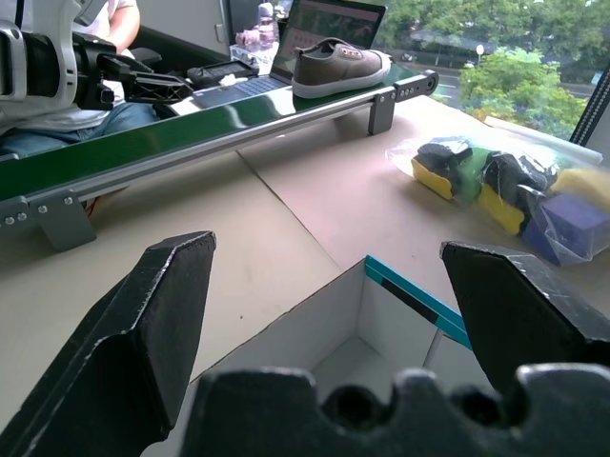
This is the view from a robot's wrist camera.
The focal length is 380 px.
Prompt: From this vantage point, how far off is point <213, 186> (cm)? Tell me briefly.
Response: Along the camera's viewing axis, point <213, 186> is 48.4 cm out.

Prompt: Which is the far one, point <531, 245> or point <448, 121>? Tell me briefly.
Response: Ranking point <531, 245> and point <448, 121> by depth, the farther comes out as point <448, 121>.

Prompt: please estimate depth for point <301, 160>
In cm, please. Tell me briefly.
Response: Relative to the camera, point <301, 160> sits at a depth of 52.7 cm.

